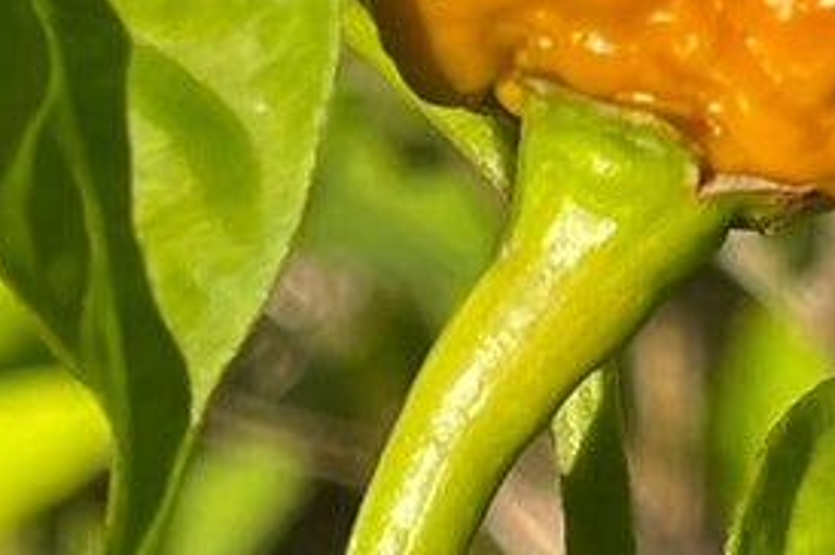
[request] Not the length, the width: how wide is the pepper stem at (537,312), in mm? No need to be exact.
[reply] 7 mm
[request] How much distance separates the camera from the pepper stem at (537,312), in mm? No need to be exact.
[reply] 225 mm
